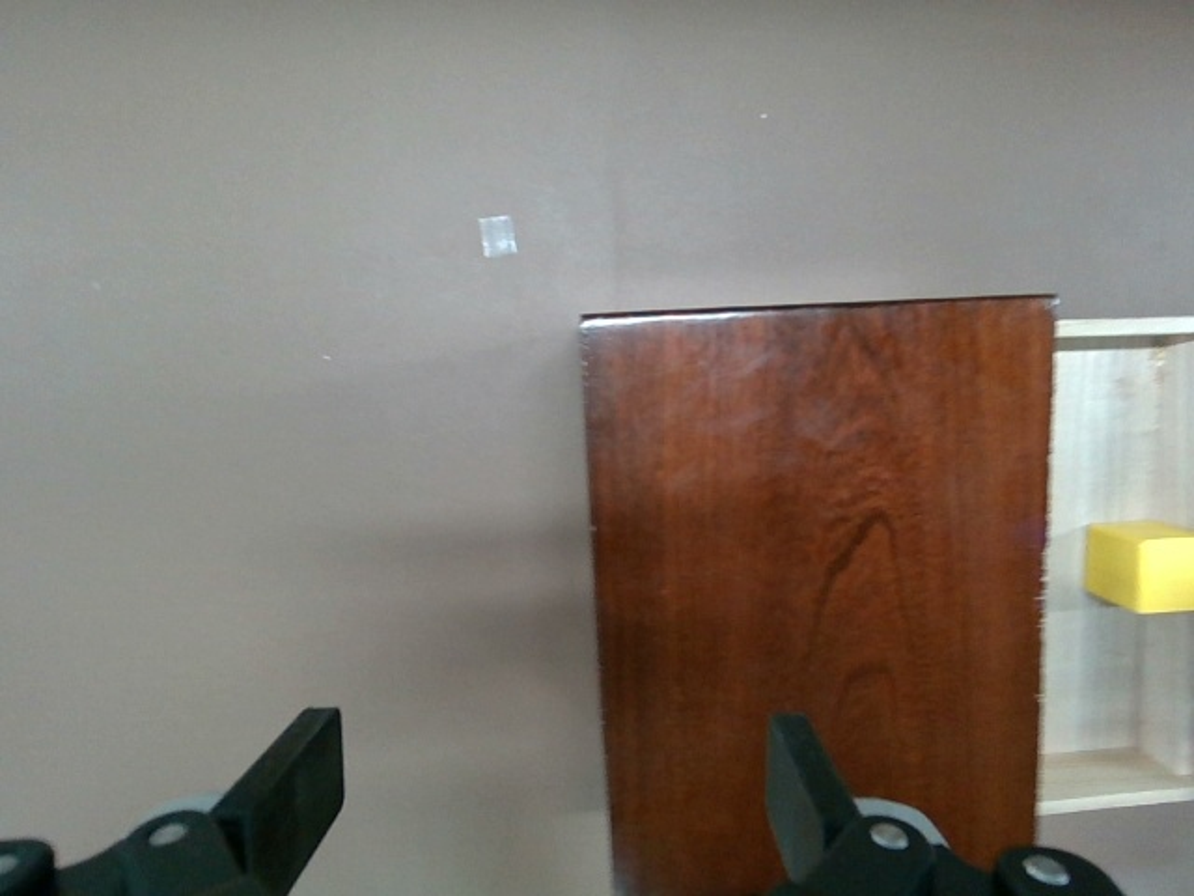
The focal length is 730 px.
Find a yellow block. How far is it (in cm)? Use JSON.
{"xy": [1138, 560], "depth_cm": 45.6}
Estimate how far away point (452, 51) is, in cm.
54.6
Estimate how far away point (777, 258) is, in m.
0.579
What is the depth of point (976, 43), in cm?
56.4
